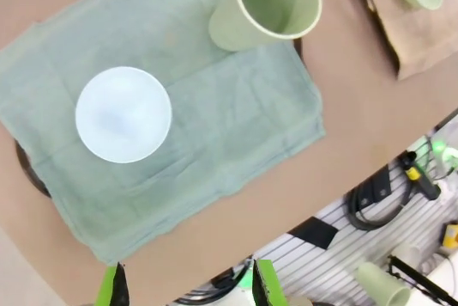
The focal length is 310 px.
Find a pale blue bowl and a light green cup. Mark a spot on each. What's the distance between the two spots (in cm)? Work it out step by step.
Pale blue bowl: pixel (122, 114), depth ≈ 35.5 cm
Light green cup: pixel (268, 10), depth ≈ 33.1 cm
Gap across the image ≈ 21.7 cm
Depth gap = 35.5 - 33.1 = 2.4 cm
Distance = sqrt(gap across the image^2 + depth gap^2) = sqrt(21.7^2 + 2.4^2) = 21.8 cm
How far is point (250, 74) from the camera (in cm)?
41.8
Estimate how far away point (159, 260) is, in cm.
48.2
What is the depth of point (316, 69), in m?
0.439
